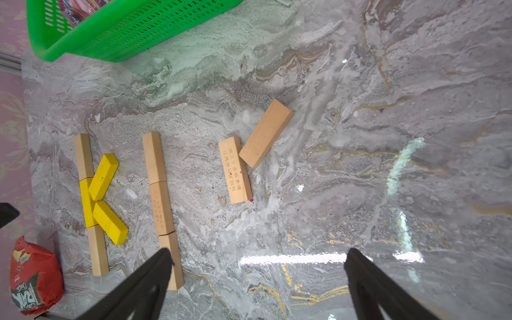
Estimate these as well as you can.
### Can you estimate how wide the plain bar at <266, 134> actually is? Write numbers in words.
Three centimetres.

### real length of the plain bar at <266, 134>? Write numbers in words.
Seven centimetres.

### depth from camera for the engraved bar at <235, 170>
Write numbers in words.
Twenty-two centimetres.

### need distance the plain bar at <266, 134> to the engraved bar at <235, 170>
Write numbers in words.
Six centimetres.

